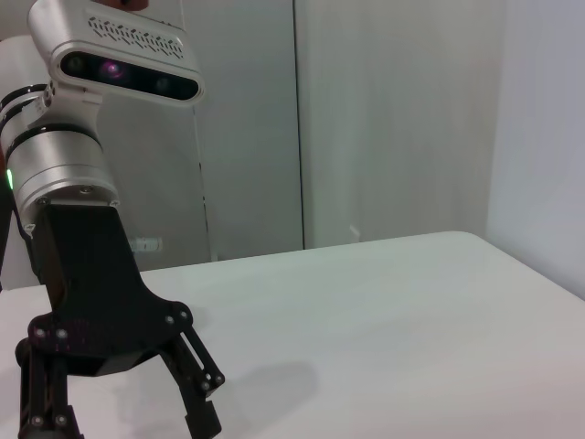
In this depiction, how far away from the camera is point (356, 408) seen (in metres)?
0.43

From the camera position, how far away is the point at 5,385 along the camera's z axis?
46.7cm

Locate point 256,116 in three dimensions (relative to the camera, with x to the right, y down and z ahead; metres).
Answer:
(-0.123, -0.304, 1.609)

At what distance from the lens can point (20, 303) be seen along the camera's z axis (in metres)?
0.60

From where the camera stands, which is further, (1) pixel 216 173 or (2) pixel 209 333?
(1) pixel 216 173

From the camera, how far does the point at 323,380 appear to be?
0.47 metres

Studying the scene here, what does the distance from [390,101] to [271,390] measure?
85.6 cm

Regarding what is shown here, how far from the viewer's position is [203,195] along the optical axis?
65.65 inches

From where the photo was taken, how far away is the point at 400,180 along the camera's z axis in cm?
120.1

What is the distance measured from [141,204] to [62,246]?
1434 mm

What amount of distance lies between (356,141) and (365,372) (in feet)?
3.10

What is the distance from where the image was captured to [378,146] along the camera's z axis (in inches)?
49.64

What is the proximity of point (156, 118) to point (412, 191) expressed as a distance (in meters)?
0.80

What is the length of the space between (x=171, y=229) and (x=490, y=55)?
43.64 inches

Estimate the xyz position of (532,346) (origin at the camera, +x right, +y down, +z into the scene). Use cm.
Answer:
(21.4, 11.5, 51.2)

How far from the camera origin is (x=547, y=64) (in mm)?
582

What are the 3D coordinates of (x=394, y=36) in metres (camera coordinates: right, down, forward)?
(0.195, -0.377, 1.135)

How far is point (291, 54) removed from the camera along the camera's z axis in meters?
1.57

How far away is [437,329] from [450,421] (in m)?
0.13

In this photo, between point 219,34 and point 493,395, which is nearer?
point 493,395

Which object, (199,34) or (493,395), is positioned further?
(199,34)

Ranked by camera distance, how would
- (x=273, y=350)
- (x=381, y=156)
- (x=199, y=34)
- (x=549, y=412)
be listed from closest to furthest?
(x=549, y=412) → (x=273, y=350) → (x=381, y=156) → (x=199, y=34)

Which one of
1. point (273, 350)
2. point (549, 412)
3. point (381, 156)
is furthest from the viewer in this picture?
point (381, 156)
